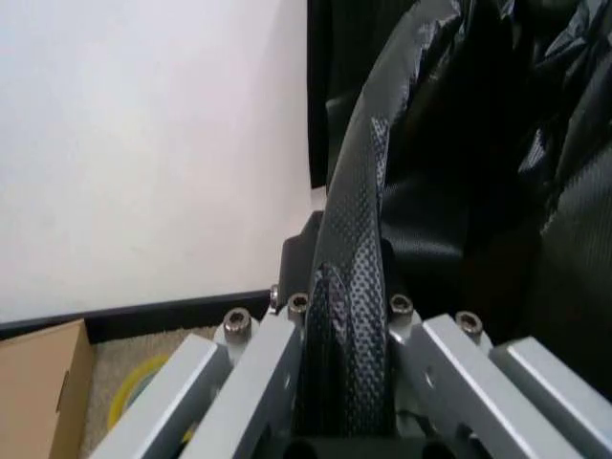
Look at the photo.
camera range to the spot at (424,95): 13cm
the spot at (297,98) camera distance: 43cm
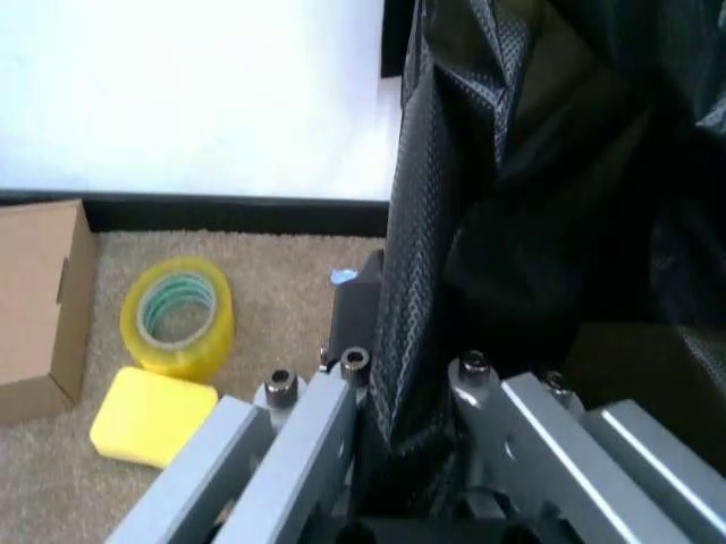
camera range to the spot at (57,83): 41cm
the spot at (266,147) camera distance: 49cm
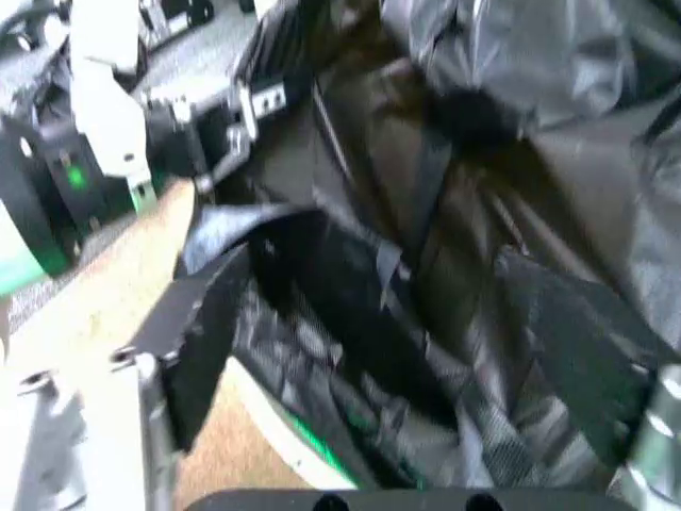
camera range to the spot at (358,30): 25cm
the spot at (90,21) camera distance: 18cm
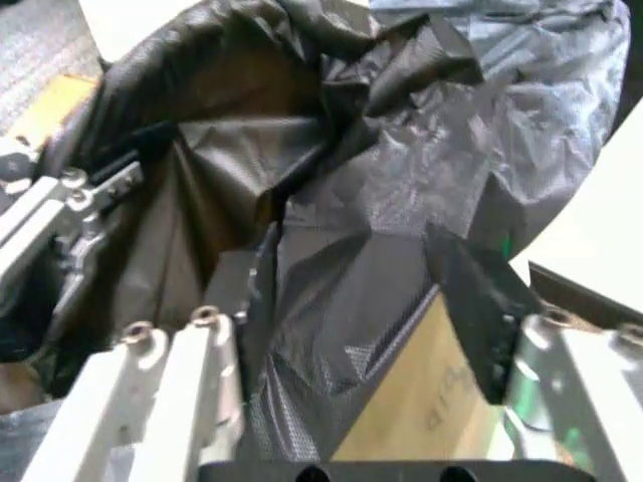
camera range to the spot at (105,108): 16cm
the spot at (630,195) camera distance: 41cm
